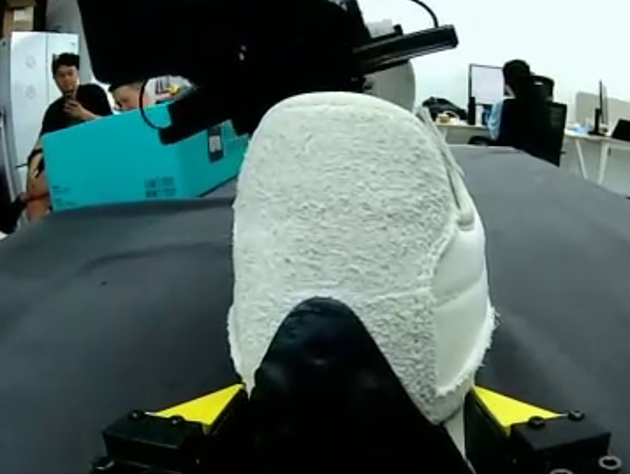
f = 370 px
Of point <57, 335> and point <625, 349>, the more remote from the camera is point <57, 335>.
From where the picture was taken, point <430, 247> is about 3 inches away.
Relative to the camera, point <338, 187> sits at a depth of 3 inches.
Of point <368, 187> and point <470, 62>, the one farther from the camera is point <470, 62>.
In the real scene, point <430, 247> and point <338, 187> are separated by 1 inch, point to point.
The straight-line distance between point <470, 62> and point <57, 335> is 134 inches.
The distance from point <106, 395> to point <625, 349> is 11 inches.
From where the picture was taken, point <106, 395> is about 6 inches away.
